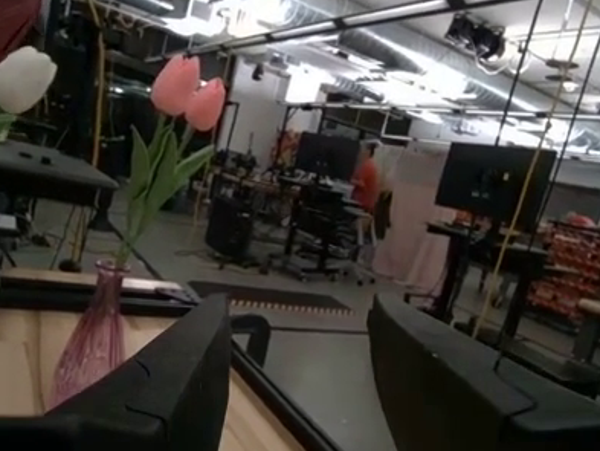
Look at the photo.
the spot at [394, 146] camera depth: 206 inches
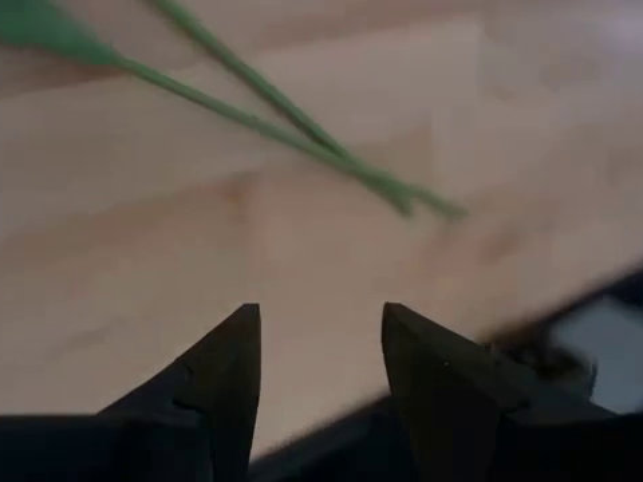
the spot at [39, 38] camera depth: 5 inches
